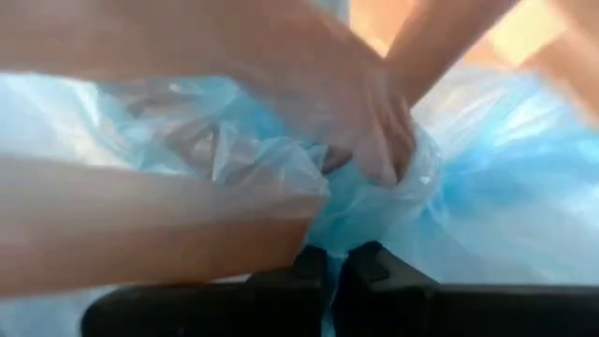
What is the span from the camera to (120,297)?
0.035 metres

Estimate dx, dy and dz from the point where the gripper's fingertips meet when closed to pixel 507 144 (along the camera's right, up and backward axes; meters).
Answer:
(0.097, 0.030, -0.046)

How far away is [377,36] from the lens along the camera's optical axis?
0.678 ft

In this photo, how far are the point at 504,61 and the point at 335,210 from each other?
16.4 cm

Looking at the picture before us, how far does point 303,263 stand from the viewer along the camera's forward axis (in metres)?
0.064

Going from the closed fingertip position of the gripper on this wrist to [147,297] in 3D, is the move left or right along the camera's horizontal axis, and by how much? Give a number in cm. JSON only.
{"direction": "left", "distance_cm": 2.8}

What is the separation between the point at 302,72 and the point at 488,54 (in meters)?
0.137

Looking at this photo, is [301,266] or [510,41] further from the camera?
[510,41]

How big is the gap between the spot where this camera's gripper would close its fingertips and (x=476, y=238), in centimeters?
8.7

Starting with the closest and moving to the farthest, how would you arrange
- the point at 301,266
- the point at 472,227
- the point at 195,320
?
the point at 195,320, the point at 301,266, the point at 472,227

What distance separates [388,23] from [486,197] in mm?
130

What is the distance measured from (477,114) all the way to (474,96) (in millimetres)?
14

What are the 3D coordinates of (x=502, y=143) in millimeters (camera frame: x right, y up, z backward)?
(105, 12, -156)

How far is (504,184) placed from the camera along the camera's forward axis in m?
0.154

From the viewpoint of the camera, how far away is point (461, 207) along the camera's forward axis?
15.1 cm

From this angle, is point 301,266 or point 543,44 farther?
point 543,44

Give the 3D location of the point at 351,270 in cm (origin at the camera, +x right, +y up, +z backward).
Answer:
(1.2, -2.5, -7.3)

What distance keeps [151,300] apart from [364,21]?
0.221 meters

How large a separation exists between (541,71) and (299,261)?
19.7 cm

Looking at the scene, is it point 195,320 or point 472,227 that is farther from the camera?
point 472,227

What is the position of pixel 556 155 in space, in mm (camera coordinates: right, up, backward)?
(132, 6, -155)

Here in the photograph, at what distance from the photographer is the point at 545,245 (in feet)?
0.483

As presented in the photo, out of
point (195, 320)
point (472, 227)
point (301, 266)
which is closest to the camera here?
point (195, 320)

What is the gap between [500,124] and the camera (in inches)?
6.22

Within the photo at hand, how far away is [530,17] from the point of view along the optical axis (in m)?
0.183

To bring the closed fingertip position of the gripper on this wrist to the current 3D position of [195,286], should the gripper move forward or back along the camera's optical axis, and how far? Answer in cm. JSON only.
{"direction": "back", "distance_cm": 7.4}

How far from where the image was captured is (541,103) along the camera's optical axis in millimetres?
164
